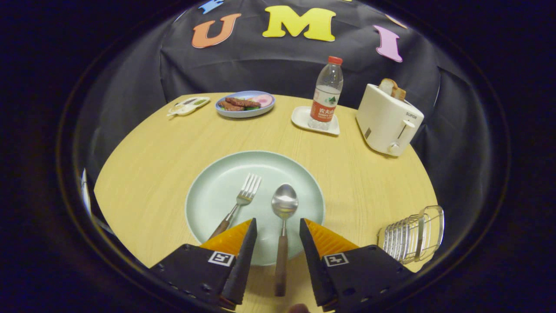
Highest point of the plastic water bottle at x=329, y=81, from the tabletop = 21.0 centimetres
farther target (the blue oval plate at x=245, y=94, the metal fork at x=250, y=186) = the blue oval plate
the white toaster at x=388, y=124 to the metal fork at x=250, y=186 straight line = 33.2 centimetres
